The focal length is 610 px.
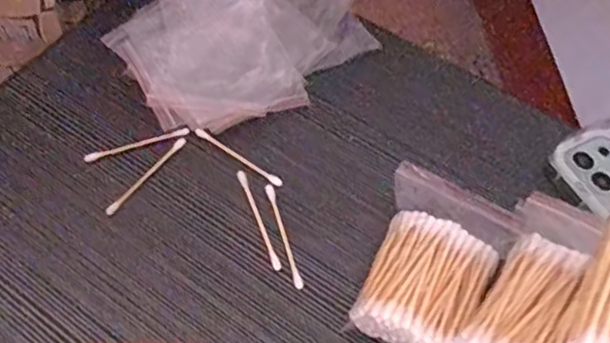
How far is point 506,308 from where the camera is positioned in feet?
1.00

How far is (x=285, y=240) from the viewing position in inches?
14.49

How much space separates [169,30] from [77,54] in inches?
2.73

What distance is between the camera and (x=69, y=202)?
37.5cm

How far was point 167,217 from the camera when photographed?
37.1 cm

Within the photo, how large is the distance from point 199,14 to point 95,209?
17.2cm

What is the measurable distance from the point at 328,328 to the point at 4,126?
0.25 metres

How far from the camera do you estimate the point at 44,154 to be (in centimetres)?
38.8

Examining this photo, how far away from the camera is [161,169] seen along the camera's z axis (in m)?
0.39

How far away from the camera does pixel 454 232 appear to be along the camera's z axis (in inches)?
13.56

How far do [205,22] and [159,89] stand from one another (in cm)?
7.3

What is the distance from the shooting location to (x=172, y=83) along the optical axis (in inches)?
16.43

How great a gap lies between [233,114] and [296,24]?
9.8cm

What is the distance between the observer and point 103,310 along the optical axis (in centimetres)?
34.2

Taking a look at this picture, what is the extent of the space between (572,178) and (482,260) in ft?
0.33

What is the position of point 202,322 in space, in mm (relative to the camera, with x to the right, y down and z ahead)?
(-59, 86, 342)

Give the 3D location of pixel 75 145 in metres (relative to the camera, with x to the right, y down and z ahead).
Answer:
(-0.153, -0.017, 0.393)

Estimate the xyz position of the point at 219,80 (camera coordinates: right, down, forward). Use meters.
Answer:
(-0.061, -0.064, 0.424)
